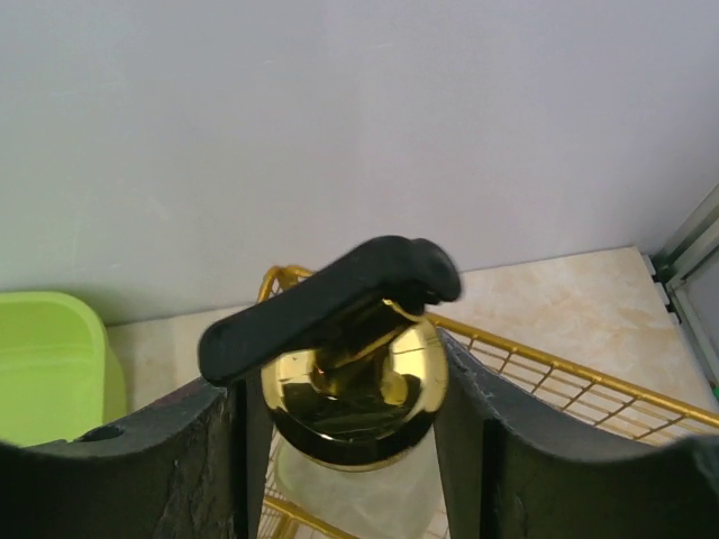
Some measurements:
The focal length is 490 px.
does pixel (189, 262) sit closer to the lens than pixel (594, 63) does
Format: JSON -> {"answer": false}
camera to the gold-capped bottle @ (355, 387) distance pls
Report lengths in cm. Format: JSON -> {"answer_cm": 9.3}
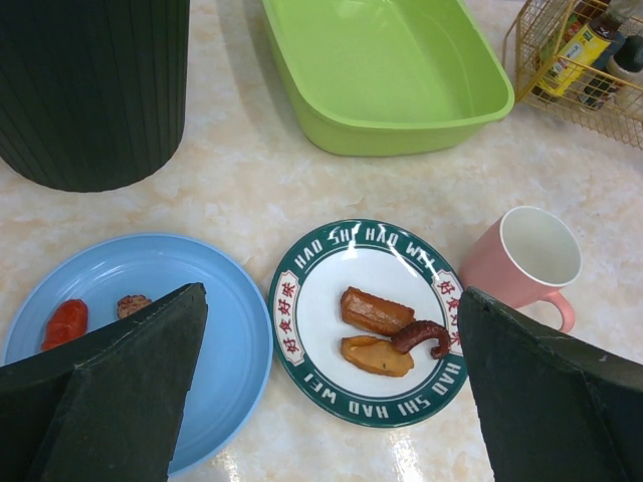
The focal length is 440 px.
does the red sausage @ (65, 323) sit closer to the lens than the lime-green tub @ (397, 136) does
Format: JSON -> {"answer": true}
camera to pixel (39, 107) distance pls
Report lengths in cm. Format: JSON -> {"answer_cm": 31.4}
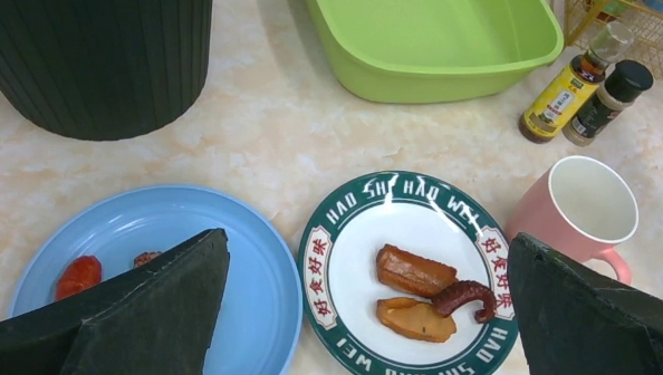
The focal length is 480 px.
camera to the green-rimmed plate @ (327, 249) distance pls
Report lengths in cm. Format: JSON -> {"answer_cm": 41.6}
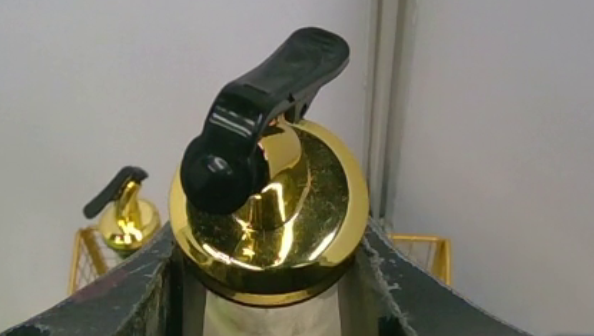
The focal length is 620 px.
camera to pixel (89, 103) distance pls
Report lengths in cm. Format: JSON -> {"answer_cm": 50.9}
